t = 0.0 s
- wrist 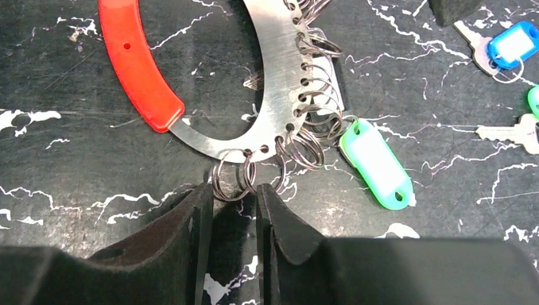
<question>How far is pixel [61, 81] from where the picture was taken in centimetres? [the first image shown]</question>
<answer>14.3</answer>
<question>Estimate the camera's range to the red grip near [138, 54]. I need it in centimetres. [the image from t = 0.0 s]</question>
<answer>14.7</answer>
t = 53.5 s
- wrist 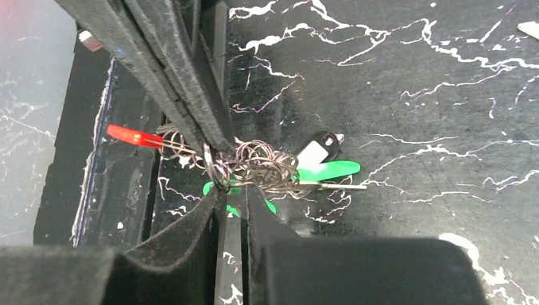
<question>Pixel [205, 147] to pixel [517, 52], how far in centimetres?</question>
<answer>20.4</answer>
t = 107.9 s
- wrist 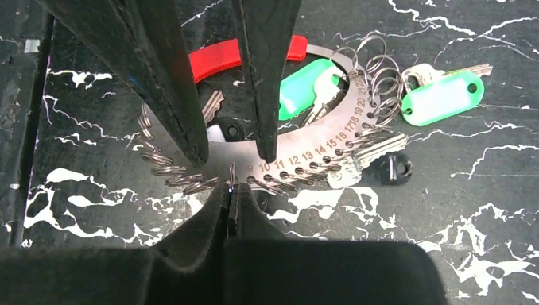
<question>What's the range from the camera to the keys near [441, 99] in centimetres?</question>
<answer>20.3</answer>
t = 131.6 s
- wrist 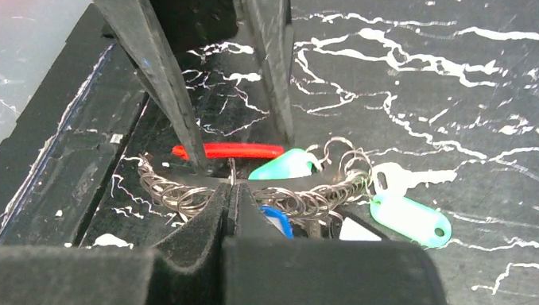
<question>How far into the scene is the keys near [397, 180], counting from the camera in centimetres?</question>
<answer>23.8</answer>
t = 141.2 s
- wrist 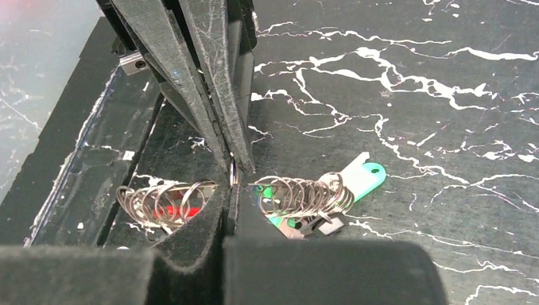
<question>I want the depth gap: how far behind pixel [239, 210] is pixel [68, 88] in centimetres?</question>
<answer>26.0</answer>
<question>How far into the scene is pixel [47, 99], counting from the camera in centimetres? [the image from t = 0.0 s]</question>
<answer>14.0</answer>
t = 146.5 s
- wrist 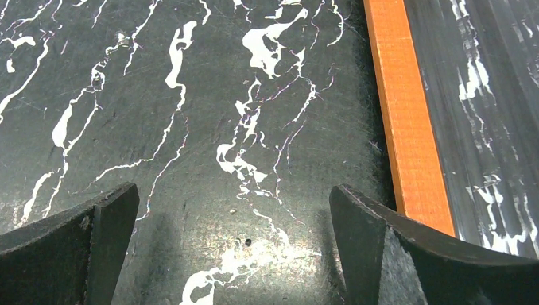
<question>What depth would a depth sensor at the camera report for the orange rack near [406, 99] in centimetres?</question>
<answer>17.3</answer>
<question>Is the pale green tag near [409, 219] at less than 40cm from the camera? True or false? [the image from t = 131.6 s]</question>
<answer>true</answer>
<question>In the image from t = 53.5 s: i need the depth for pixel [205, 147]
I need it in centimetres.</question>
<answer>12.6</answer>
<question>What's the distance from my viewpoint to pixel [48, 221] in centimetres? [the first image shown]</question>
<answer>13.2</answer>
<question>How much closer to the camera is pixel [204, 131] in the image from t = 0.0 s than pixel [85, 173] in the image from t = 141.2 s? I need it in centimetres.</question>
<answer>16.0</answer>
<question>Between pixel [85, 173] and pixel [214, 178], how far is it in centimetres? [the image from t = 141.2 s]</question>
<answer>13.1</answer>
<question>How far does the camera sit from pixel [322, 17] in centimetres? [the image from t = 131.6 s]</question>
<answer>32.5</answer>
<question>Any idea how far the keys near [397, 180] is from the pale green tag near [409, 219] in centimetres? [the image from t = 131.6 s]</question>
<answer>2.9</answer>
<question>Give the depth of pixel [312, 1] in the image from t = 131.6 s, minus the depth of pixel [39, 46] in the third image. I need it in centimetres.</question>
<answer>11.9</answer>
